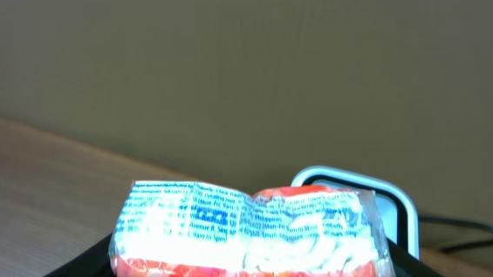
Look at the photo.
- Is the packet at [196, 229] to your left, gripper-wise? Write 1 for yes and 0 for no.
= 1
